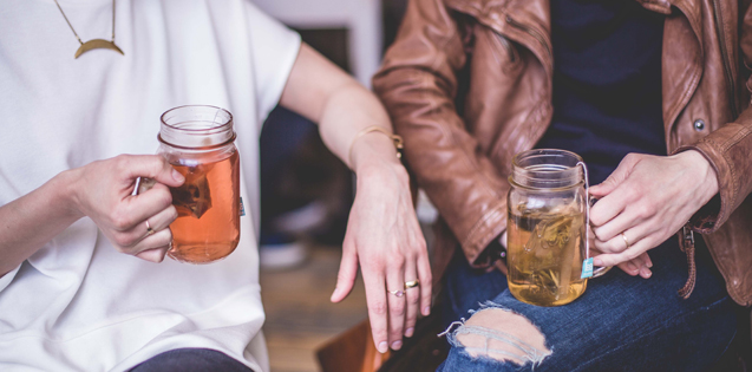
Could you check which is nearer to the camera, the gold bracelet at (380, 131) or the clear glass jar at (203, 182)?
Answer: the clear glass jar
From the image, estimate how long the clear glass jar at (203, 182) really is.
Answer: ~124 mm
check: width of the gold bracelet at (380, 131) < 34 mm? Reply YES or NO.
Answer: NO
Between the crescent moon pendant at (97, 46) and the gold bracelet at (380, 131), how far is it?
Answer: ~281 mm
